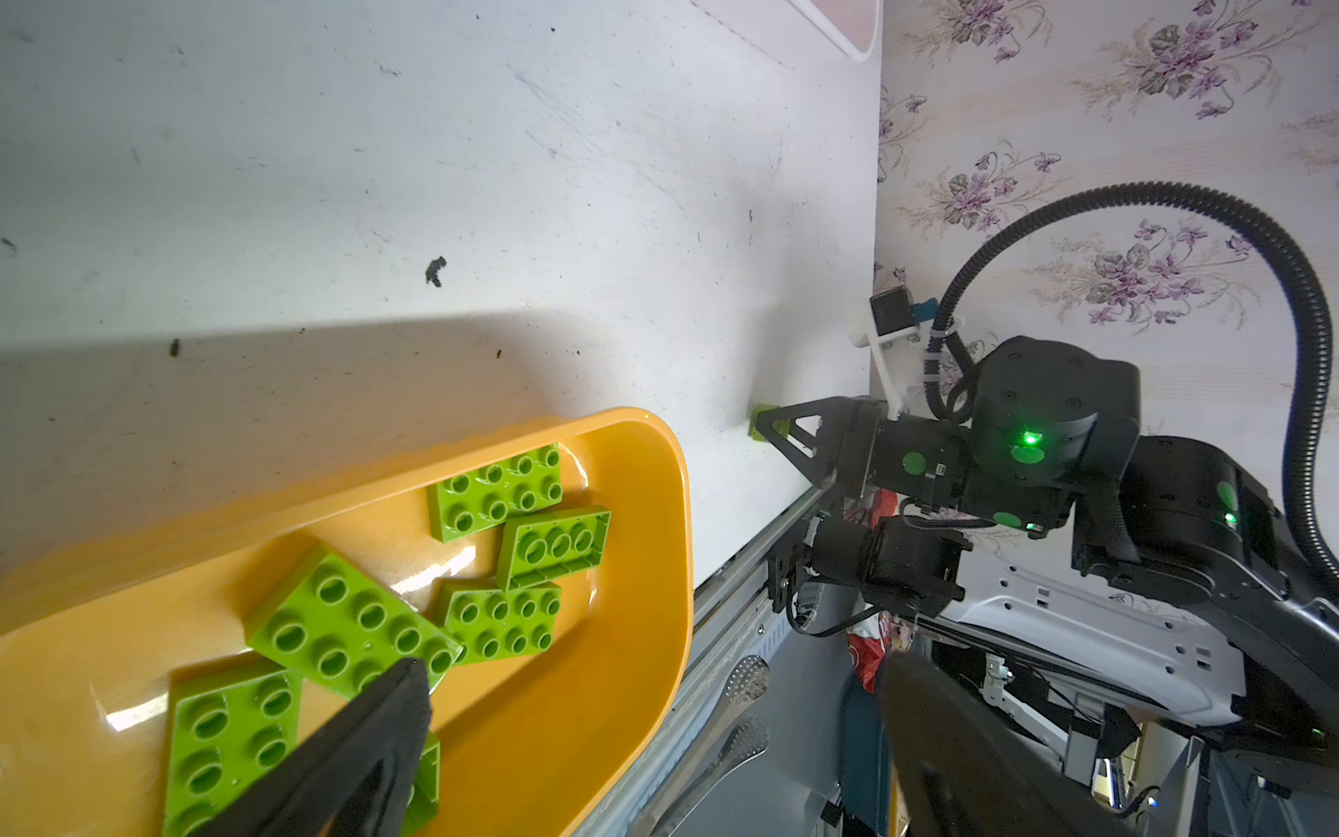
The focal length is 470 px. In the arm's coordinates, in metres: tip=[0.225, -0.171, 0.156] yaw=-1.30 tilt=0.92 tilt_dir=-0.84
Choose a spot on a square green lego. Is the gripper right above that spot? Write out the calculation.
Square green lego: at (332, 626)
Going straight down, the gripper lands at: (386, 520)
Offset right in the image ~ -0.026 m
Offset up in the image ~ -0.024 m
Image right, in the arm's axes = (cos(yaw), sin(yaw)) = (cos(-1.30), sin(-1.30)) = (0.267, -0.964)
Image up, in the arm's axes = (-sin(yaw), cos(yaw)) = (0.964, 0.267)
Move = offset right * image right + offset up * image up = -0.026 * (0.267, -0.964) + (-0.024) * (0.964, 0.267) = (-0.030, 0.019) m
Goal = tip + move = (0.225, -0.171) + (-0.030, 0.019) = (0.195, -0.152) m
Distance to move = sqrt((-0.030)**2 + 0.019**2) = 0.036 m
Lined up (within 0.02 m)? 0.036 >= 0.02, so no
